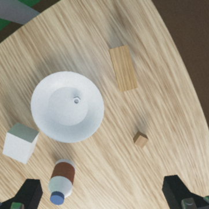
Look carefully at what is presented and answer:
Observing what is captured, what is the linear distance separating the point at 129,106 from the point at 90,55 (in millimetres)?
144

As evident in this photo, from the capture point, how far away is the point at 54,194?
1.155ft

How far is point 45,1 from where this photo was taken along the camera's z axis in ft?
3.121

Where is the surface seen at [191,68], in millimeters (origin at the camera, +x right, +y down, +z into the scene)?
(536, -223, 1082)

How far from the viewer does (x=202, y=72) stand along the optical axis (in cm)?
109.1

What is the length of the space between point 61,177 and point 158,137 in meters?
0.250

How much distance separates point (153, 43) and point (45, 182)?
453mm

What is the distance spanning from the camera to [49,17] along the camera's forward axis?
368mm

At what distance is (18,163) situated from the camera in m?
0.467

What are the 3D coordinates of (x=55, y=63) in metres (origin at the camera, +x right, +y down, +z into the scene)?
(-0.106, -0.090, 0.397)

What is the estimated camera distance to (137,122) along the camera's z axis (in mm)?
440

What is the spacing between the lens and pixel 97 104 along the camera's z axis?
0.409 meters

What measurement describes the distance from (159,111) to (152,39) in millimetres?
165

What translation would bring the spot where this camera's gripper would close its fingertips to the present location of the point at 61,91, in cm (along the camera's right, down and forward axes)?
(-9.2, -8.1, 29.7)

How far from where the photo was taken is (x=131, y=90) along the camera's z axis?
0.418 meters

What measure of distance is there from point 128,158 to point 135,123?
0.321 feet

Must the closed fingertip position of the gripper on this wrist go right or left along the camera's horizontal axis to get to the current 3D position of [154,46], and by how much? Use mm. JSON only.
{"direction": "right", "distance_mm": 111}

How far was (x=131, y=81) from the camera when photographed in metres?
0.373

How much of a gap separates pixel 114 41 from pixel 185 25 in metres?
0.846

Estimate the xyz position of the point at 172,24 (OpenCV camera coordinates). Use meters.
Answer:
(0.402, -0.468, 1.007)
